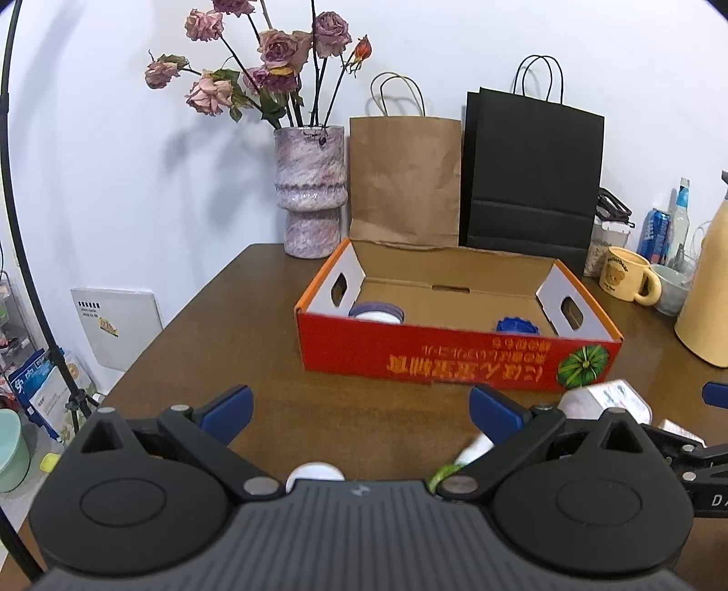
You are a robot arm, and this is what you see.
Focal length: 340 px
Between the surface at (608, 428) and the surface at (426, 360), the nearer to the camera turns out to be the surface at (608, 428).
The direct distance between the surface at (322, 405) and the surface at (426, 360) works out to 105 millimetres.
The 3D distance between the surface at (406, 353) and the surface at (236, 223) comes to 568 millimetres.
As the crow flies, the surface at (633, 217) to the surface at (421, 224) is 549 millimetres.
The surface at (236, 223) sits 716 millimetres from the camera.
Measured from the camera, the surface at (322, 405) is 300 millimetres away.
